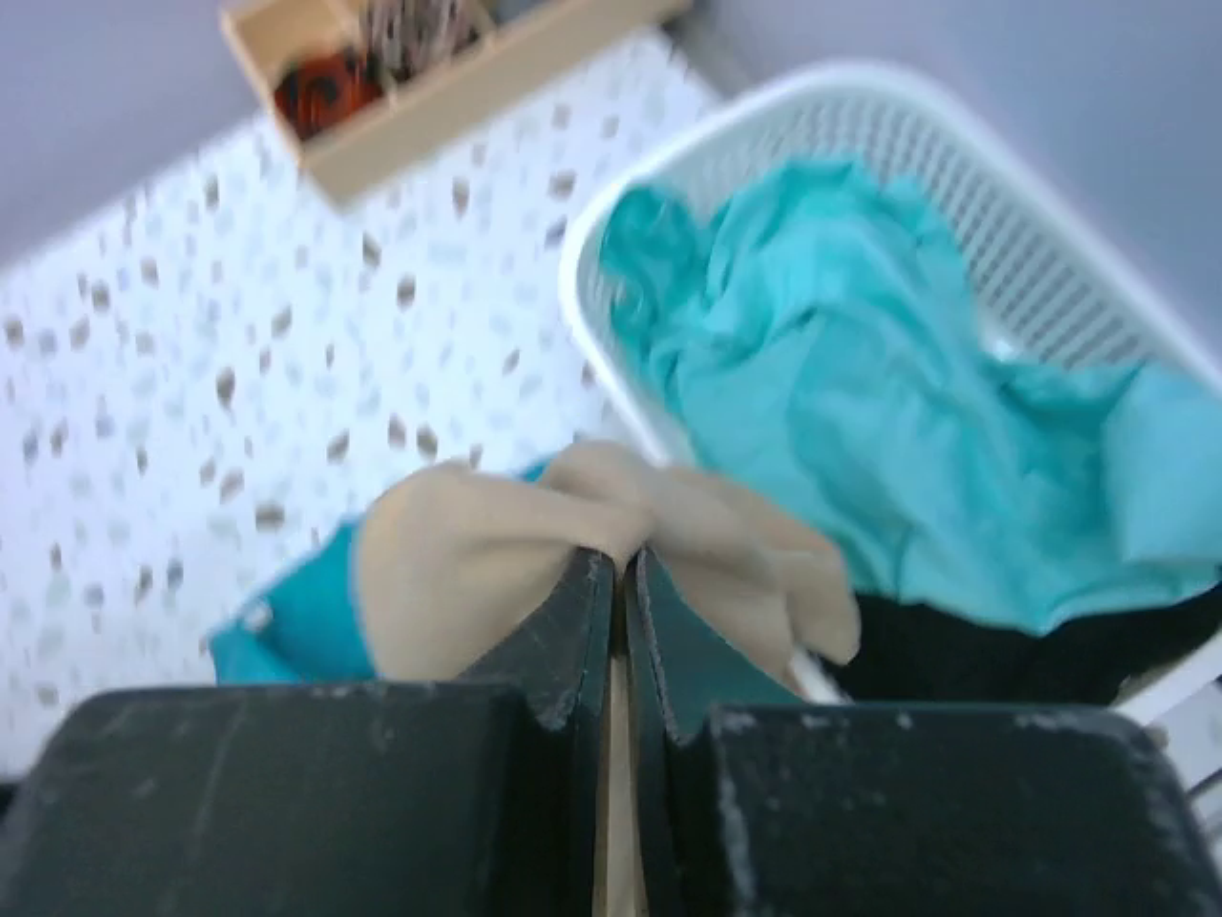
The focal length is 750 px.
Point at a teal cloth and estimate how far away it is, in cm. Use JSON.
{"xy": [799, 325], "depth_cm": 42.6}
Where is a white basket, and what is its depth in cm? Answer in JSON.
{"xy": [1058, 297], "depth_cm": 39.0}
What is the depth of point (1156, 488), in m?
0.299
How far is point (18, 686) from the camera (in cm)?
47.0
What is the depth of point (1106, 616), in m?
0.327
